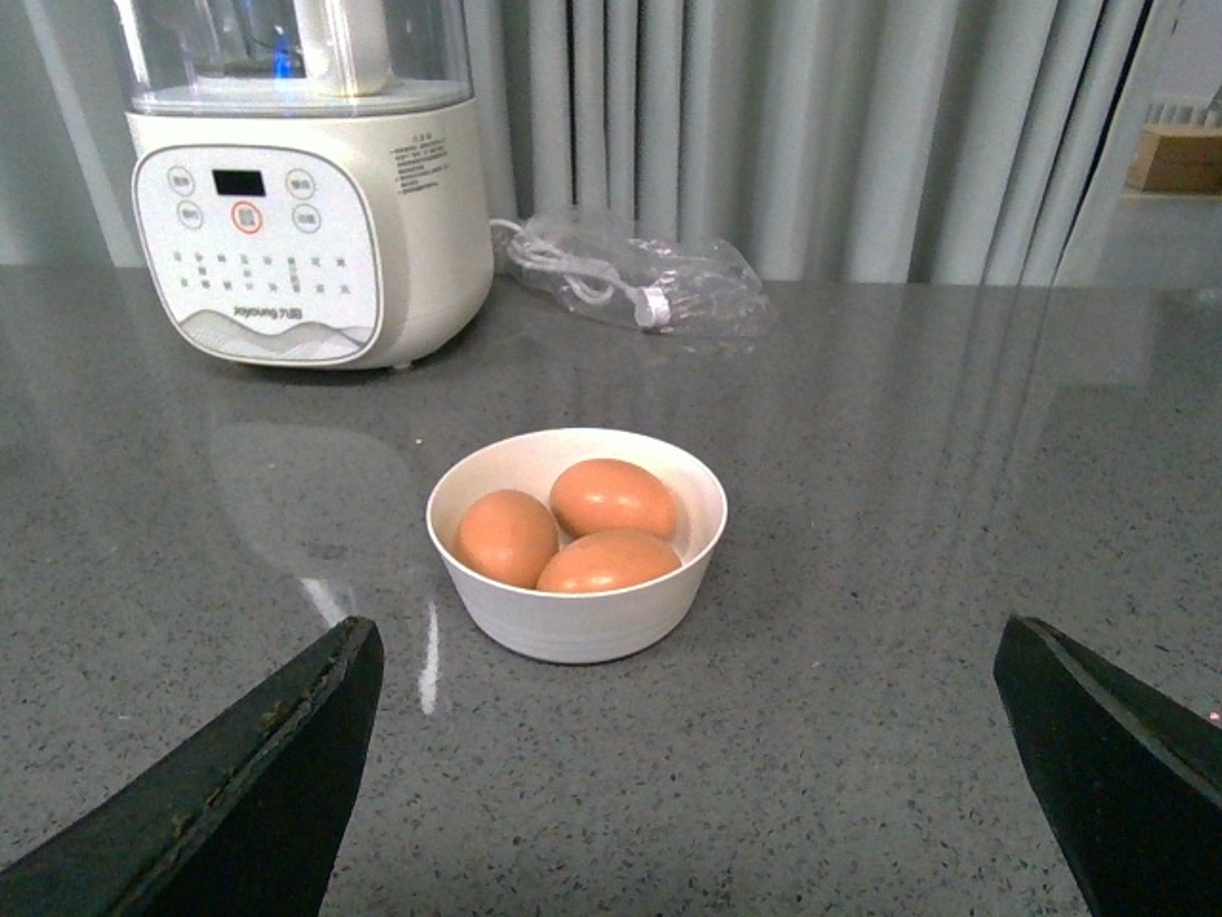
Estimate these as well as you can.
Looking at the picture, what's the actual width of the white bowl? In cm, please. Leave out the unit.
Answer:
10.9
